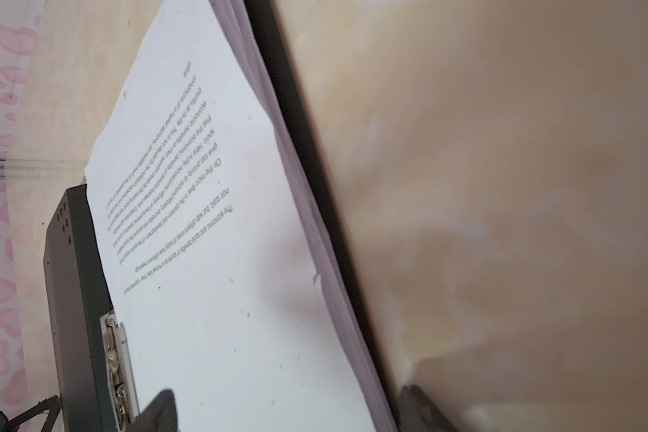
Is the gripper's aim off the top sheet at column 227, row 279 by no more than 0.4 inches?
A. Yes
B. No
B. No
